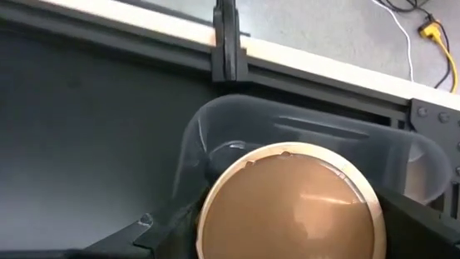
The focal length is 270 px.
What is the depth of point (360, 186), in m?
0.087
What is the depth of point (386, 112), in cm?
21.8
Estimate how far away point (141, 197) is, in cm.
19.0
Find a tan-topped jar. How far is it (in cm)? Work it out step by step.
Pixel: (291, 224)
Edges: (199, 220), (383, 220)
Span in pixels = 383 − 199 = 184 px
True span ≈ 5.8 cm
Distance = focal length × true span ÷ span in pixels = 270 × 5.8 ÷ 184 = 8.5 cm
